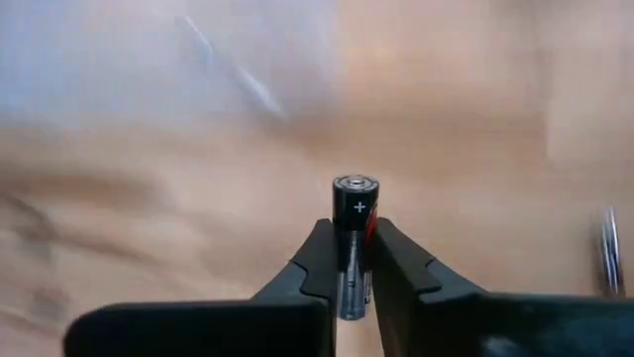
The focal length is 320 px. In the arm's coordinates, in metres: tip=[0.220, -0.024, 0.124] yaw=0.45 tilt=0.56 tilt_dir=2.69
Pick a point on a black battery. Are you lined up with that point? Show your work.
Black battery: at (355, 198)
Going straight down, the gripper lands at: (405, 218)
Error right in the image ≈ 0.006 m, after correcting for the viewing angle (in raw pixels, the point is left of the landing spot)
Error up in the image ≈ 0.012 m
Image right, in the arm's axes = (cos(yaw), sin(yaw)) = (cos(0.45), sin(0.45)) = (0.900, 0.435)
Image up, in the arm's axes = (-sin(yaw), cos(yaw)) = (-0.435, 0.900)
Move = error right · image right + error up · image up = 0.006 · (0.900, 0.435) + 0.012 · (-0.435, 0.900) = (0.000, 0.013) m
Goal = tip + move = (0.220, -0.024) + (0.000, 0.013) = (0.220, -0.011) m
Length of the move = √(0.000² + 0.013²) = 0.013 m
Lined up (within 0.02 m)? 0.013 < 0.02, so yes
